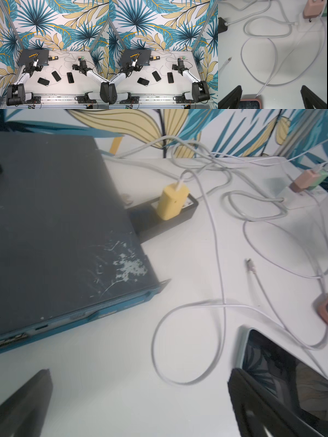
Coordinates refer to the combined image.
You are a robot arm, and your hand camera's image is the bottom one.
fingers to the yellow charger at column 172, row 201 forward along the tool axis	23.3 cm
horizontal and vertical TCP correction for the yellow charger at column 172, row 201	Right 5.1 cm, then up 5.2 cm
